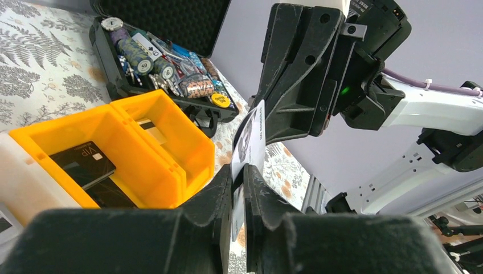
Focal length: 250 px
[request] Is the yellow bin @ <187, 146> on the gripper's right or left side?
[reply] left
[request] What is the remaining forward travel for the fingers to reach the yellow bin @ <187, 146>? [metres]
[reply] Approximately 0.20 m.
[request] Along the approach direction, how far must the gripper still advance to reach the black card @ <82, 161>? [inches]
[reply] Roughly 4 in.
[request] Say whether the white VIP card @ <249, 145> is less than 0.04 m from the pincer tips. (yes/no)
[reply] yes
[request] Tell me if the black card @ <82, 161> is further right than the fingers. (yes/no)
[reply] no
